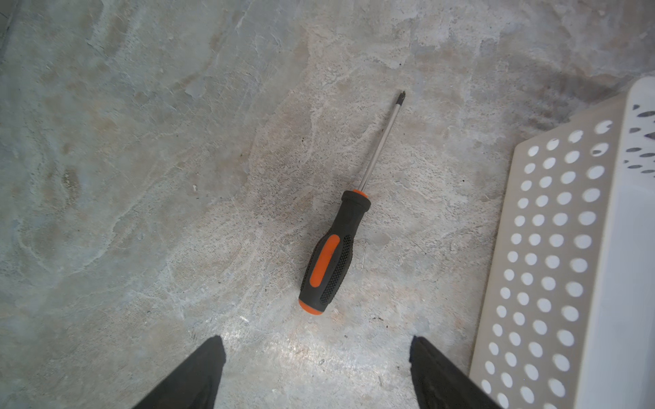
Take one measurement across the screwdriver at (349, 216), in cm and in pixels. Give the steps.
Real span: about 19.4 cm
Endpoints: (307, 311), (404, 92)
Span in the image = sqrt((404 - 307)^2 + (311 - 92)^2) = 240 px
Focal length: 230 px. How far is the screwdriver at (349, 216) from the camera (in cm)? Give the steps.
Depth = focal length * real span / span in the image = 230 * 19.4 / 240 = 18.6 cm
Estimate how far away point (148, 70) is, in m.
0.188
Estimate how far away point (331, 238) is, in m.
0.177
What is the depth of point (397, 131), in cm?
21.1
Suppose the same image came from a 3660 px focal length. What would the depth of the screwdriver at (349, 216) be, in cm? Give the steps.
Depth = focal length * real span / span in the image = 3660 * 19.4 / 240 = 295.9 cm
